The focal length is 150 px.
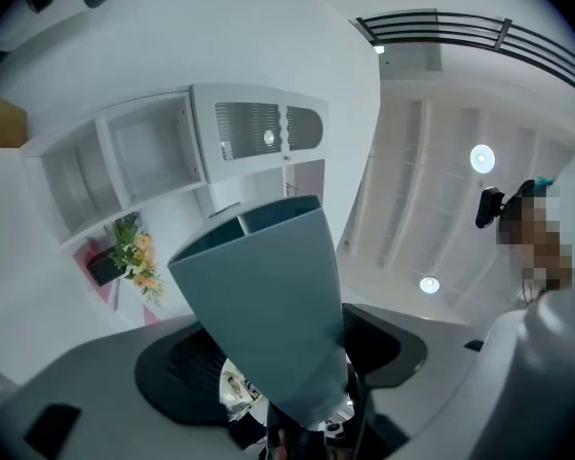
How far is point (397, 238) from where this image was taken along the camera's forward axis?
4899 millimetres

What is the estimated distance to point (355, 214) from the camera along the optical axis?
5.753 metres

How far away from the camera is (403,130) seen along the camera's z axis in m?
3.375

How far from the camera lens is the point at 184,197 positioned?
0.616m

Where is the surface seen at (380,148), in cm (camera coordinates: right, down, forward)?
(283.6, -249.9, 406.7)

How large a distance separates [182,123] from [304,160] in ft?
1.755

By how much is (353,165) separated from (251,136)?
1586 millimetres

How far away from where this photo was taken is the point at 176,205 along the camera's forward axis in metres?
0.600

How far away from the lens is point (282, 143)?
59.3 centimetres

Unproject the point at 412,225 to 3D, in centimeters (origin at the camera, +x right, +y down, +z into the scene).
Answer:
(409.8, -17.8, 435.3)

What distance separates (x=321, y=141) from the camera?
0.752 m

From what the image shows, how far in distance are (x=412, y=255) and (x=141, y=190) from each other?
6.582 meters

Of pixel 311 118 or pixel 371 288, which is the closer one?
pixel 311 118

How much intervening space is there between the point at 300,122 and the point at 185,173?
1.785ft

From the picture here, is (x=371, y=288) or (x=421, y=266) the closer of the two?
(x=421, y=266)

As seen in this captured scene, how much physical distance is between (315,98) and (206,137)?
56.3cm

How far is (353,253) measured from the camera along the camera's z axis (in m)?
6.576

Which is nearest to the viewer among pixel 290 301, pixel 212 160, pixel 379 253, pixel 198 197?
pixel 290 301

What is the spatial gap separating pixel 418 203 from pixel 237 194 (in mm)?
5366

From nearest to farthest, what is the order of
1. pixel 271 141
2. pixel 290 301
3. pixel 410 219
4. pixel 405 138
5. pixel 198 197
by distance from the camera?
1. pixel 290 301
2. pixel 271 141
3. pixel 198 197
4. pixel 405 138
5. pixel 410 219

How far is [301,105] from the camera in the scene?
1.908 feet

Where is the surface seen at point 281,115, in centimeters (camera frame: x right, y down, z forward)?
(-1.9, -45.5, 53.8)

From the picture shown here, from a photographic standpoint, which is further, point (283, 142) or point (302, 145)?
point (302, 145)
